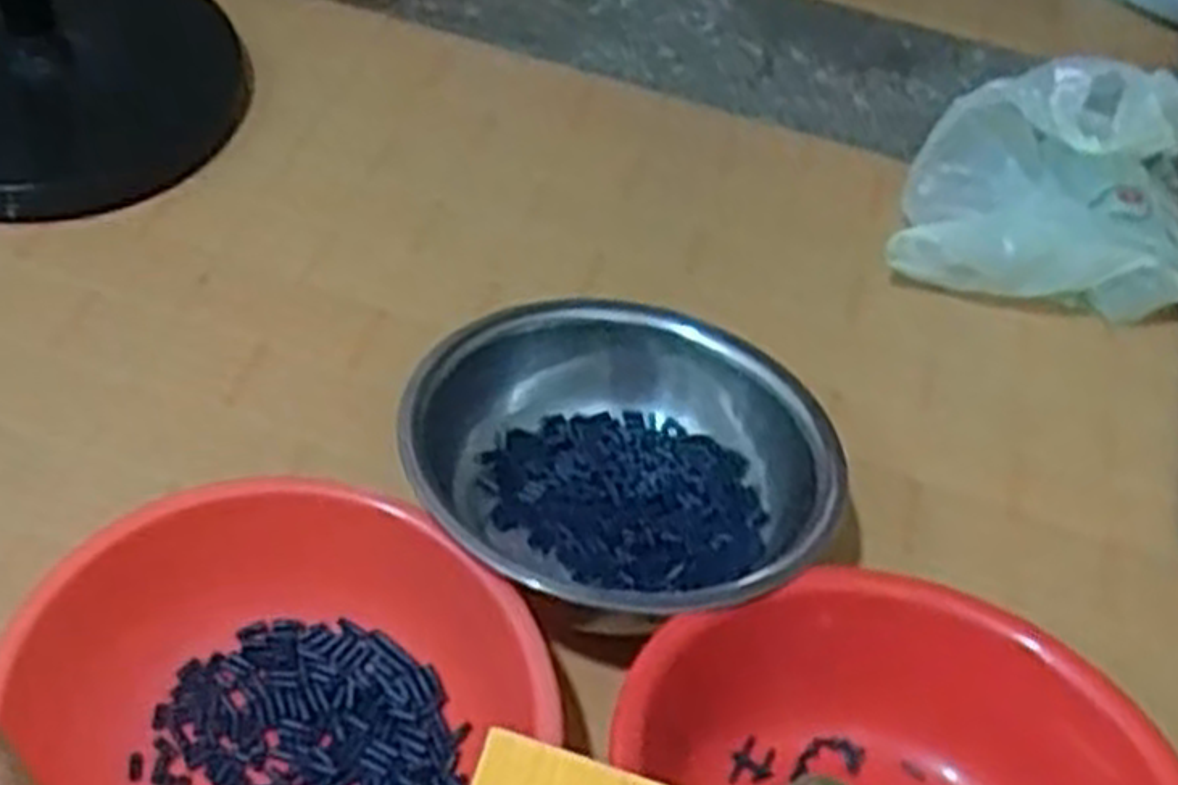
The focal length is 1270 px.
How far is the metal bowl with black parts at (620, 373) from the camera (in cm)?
99.4
